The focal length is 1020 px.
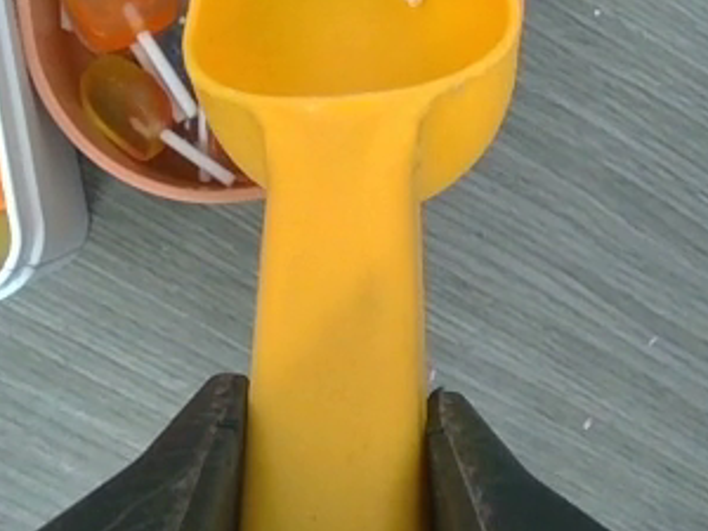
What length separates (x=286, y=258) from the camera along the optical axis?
0.450 feet

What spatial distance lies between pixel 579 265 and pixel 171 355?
106 mm

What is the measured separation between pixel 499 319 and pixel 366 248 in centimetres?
12.9

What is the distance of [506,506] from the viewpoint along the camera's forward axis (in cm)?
9.6

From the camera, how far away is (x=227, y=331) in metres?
0.26

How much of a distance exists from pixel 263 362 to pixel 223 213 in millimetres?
128

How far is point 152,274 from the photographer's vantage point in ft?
0.83

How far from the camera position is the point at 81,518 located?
0.09m

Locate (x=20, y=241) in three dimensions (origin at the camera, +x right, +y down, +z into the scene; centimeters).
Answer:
(-6.2, -0.4, 18.9)

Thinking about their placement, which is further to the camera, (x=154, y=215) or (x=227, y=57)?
(x=154, y=215)

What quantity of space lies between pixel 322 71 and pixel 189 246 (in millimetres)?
74

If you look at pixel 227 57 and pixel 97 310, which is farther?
pixel 97 310

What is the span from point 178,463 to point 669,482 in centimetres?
19.3

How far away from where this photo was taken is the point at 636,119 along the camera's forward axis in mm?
258

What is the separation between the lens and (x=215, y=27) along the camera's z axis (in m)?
0.19

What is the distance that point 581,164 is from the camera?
25.8cm

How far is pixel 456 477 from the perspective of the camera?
10.6 cm

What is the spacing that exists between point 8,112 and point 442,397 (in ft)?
0.34

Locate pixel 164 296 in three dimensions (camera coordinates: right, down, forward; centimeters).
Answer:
(-4.7, 0.8, 25.3)

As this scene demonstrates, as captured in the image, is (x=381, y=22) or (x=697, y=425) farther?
(x=697, y=425)

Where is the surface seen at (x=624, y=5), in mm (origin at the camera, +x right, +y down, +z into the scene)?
(67, -65, 255)
